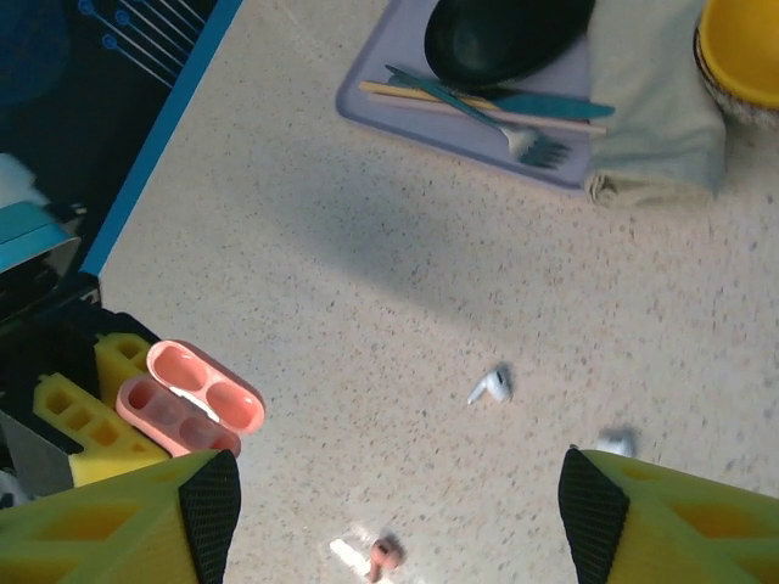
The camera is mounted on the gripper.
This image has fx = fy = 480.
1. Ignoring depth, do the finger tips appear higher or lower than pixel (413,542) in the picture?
Higher.
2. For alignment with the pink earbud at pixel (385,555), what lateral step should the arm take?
Left 6 mm.
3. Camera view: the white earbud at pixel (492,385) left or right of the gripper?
Right.
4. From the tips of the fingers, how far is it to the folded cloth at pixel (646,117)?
Approx. 327 mm.
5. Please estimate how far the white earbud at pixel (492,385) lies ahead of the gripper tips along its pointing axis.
Approx. 207 mm.
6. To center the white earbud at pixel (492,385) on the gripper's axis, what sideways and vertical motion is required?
Right 69 mm / down 133 mm.
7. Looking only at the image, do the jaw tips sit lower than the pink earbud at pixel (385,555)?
No.
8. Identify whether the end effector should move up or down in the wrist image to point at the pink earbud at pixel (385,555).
Down.
